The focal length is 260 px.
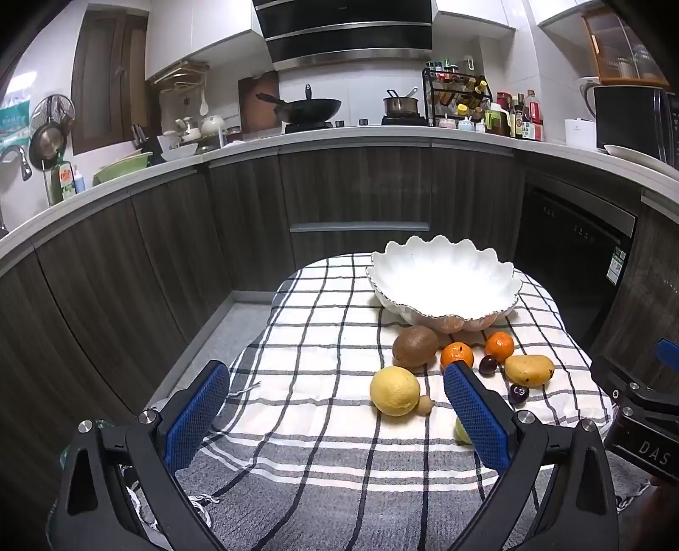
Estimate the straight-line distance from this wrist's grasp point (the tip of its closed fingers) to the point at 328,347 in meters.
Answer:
0.26

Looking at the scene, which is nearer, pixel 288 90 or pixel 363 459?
pixel 363 459

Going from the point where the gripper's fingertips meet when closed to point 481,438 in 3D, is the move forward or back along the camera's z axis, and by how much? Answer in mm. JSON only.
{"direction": "back", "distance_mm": 63}

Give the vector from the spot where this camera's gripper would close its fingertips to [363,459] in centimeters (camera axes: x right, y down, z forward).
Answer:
(2.8, 14.4, 10.0)

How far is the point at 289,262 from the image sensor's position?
1.19 metres

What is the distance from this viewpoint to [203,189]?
1007mm

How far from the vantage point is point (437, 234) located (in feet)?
3.29

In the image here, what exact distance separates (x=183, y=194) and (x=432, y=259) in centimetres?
96.3

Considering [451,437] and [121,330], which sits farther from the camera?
[121,330]

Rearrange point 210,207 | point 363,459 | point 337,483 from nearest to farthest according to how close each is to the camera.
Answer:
point 337,483 → point 363,459 → point 210,207

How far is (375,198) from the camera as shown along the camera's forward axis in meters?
0.97

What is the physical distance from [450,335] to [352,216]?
2.453 feet

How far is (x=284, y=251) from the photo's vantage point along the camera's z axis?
116.2cm

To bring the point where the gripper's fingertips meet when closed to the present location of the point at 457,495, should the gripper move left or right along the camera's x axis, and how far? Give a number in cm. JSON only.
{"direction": "right", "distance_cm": 12.0}

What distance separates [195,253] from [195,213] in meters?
0.18

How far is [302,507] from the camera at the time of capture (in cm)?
18.2

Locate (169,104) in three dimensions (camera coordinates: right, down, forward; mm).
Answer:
(-1124, -1247, 1155)

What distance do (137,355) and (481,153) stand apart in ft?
4.73

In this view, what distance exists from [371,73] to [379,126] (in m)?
0.69

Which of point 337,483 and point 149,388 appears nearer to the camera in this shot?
point 337,483

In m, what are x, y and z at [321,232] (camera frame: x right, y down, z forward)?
(-0.061, -0.236, 1.082)

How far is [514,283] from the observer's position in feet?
1.27

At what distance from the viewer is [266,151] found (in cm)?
92.0

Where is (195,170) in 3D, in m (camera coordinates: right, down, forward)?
(-0.615, -0.515, 0.930)

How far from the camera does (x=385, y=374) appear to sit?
0.28 m

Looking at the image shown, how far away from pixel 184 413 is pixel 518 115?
4.468 feet

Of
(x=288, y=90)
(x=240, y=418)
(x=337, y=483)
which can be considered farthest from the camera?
(x=288, y=90)
